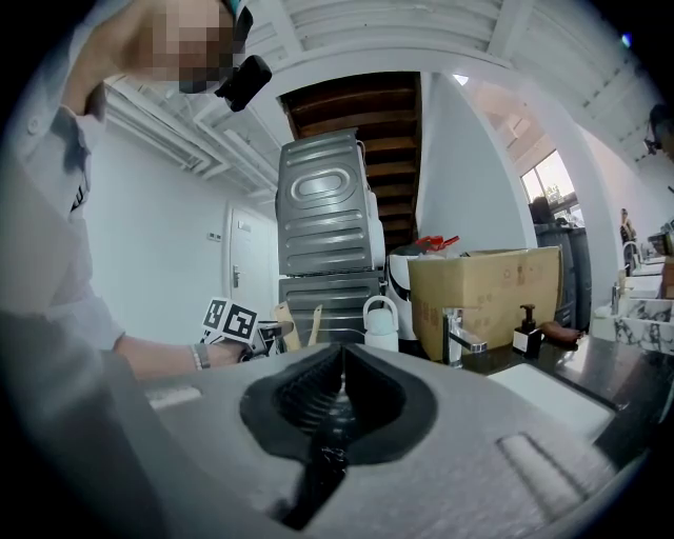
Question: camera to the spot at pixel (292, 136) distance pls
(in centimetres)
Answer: 141.4 centimetres

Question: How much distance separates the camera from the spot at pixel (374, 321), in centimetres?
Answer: 38.2 centimetres

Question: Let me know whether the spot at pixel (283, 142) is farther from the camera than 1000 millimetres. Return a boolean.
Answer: true

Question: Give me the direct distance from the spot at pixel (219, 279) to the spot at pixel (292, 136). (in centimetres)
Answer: 199.6 centimetres

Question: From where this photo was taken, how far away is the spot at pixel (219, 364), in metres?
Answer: 0.215 metres

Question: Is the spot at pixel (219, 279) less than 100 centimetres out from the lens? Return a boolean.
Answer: false

